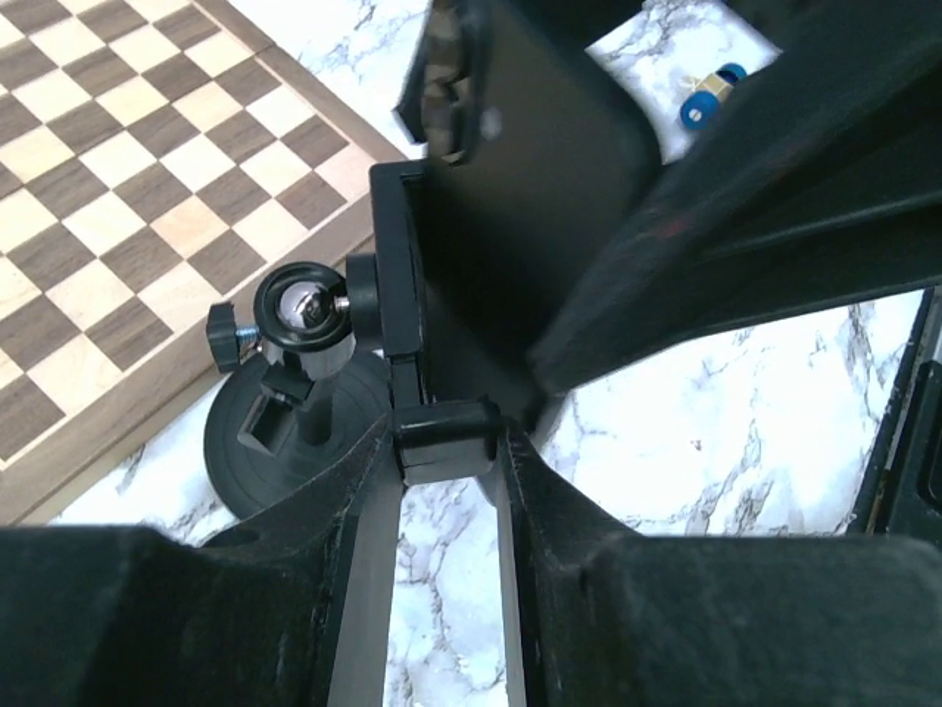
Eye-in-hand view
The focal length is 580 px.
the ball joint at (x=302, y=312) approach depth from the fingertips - 2.5 cm
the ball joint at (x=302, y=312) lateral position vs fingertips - left 3.9 cm
